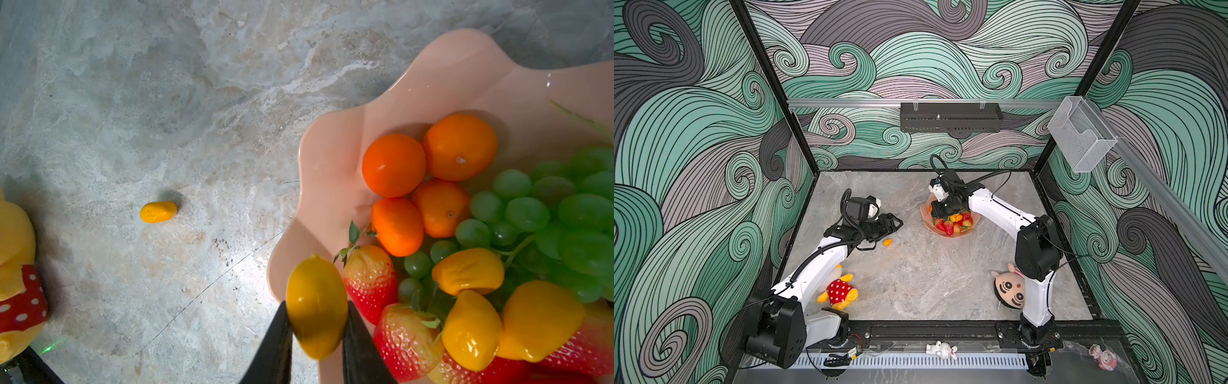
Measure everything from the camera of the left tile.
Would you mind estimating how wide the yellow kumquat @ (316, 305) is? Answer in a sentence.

The true width of the yellow kumquat @ (316, 305) is 0.023 m.

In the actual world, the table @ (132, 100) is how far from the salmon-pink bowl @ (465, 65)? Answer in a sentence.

The table @ (132, 100) and the salmon-pink bowl @ (465, 65) are 0.338 m apart.

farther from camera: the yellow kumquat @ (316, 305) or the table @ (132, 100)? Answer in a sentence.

As for the yellow kumquat @ (316, 305) and the table @ (132, 100), the farther away is the table.

